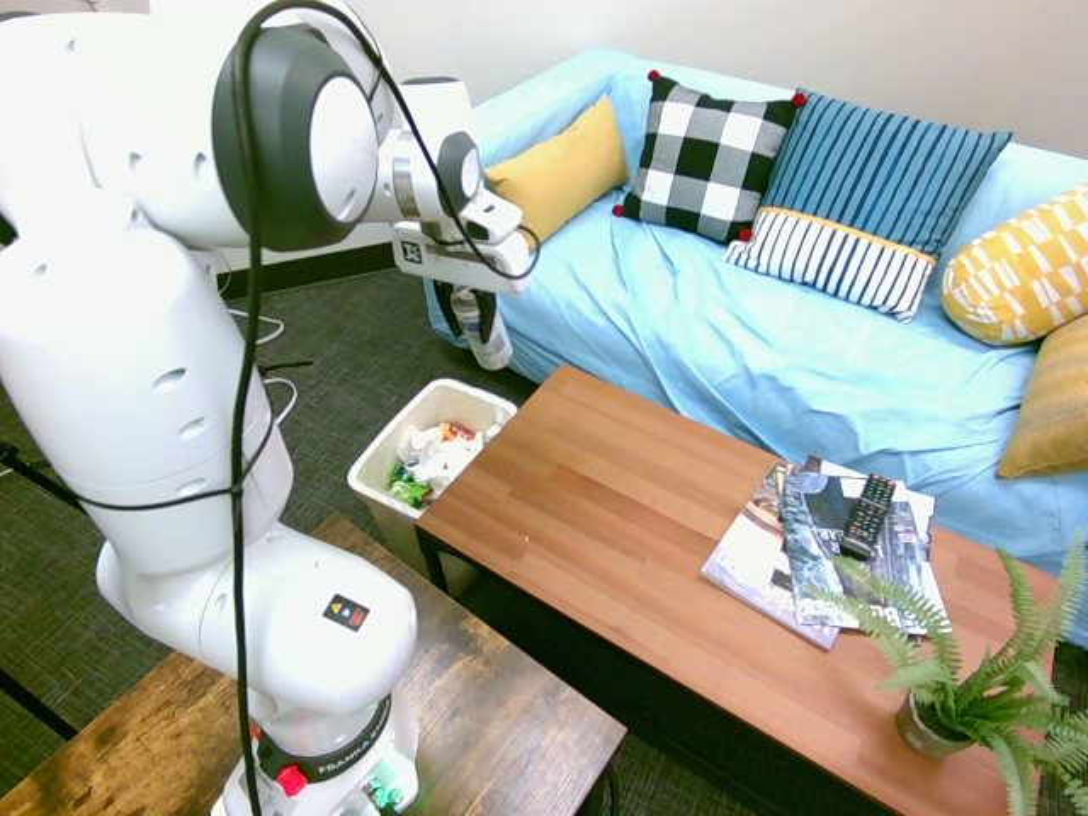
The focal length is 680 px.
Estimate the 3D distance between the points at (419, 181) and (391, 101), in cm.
19.1
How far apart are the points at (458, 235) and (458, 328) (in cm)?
17.9
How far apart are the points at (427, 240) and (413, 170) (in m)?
0.199
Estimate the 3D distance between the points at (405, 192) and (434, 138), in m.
0.064
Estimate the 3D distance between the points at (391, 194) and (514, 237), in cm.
18.2
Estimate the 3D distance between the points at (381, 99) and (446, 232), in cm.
34.5
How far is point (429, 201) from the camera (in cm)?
72.2
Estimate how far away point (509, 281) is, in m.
0.871
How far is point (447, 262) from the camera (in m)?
0.907
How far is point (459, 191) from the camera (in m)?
0.730
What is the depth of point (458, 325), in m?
0.988
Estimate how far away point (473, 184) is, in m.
0.765
